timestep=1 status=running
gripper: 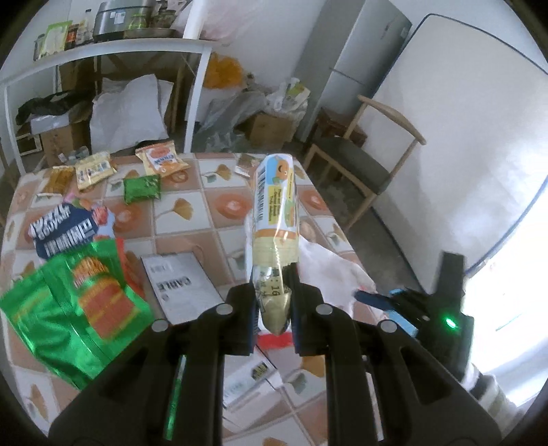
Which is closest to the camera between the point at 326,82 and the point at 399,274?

The point at 399,274 sits closer.

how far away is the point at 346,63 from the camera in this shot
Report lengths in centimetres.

Roughly 125cm.

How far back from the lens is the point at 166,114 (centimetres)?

It's roughly 119cm from the lens.

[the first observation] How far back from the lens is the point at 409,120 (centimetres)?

About 115cm from the camera.

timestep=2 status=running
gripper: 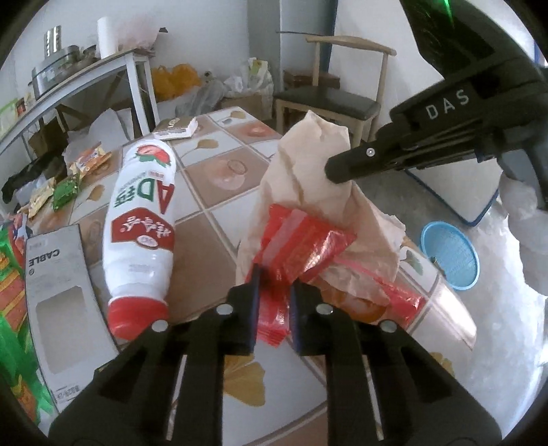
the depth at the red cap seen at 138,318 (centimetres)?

Roughly 9cm from the viewpoint.

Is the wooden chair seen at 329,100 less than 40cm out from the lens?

No.

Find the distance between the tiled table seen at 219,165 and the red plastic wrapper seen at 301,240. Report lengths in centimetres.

roughly 18cm

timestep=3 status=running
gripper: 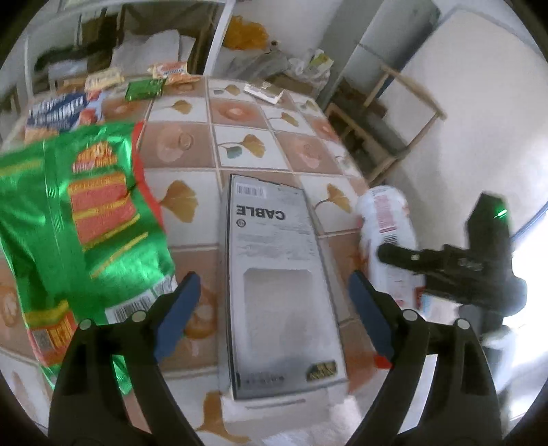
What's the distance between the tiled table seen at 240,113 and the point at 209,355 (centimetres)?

Roughly 33cm.

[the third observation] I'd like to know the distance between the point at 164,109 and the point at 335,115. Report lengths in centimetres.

About 127cm.

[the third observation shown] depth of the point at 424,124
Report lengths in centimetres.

It's roughly 105cm from the lens.

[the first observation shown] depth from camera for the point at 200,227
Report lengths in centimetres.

32cm or so.

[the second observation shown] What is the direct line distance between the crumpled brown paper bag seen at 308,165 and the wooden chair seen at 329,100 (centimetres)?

Estimated: 76cm.

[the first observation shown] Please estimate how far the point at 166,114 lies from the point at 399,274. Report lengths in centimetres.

About 186cm.

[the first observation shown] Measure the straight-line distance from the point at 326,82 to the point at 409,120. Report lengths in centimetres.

Best guess: 70cm.

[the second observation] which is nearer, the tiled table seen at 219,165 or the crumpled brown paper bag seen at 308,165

The crumpled brown paper bag is closest.

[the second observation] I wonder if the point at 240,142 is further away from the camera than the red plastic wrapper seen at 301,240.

Yes.

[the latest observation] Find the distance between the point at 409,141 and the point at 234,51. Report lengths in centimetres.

Approximately 140cm.

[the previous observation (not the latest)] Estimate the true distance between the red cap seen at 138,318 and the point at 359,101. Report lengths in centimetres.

Close to 96cm.

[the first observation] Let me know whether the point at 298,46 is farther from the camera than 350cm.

No.

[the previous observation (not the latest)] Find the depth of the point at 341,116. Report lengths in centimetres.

Approximately 66cm.

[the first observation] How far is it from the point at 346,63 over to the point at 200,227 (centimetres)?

They're about 168cm apart.

